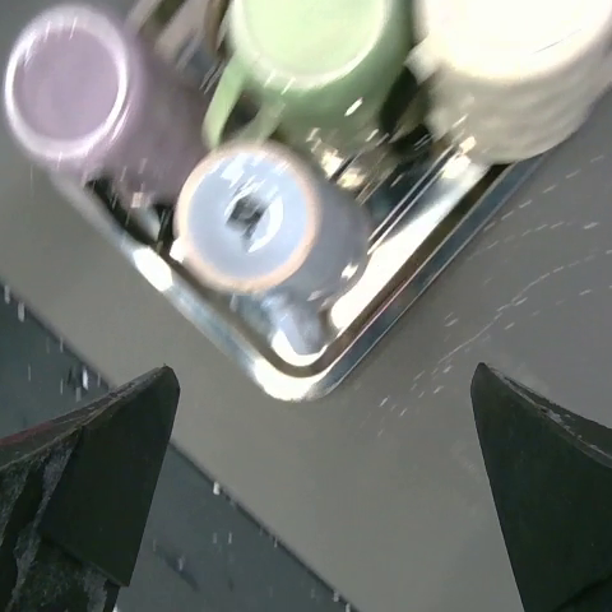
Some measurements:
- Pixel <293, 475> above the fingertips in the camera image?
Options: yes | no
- no
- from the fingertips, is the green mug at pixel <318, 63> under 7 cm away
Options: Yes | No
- No
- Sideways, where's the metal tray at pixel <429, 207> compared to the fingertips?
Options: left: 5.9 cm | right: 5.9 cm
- right: 5.9 cm
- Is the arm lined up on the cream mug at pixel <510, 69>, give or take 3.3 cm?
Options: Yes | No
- No
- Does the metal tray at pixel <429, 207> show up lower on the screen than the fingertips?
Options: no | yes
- no
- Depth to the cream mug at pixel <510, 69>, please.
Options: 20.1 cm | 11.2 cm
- 20.1 cm
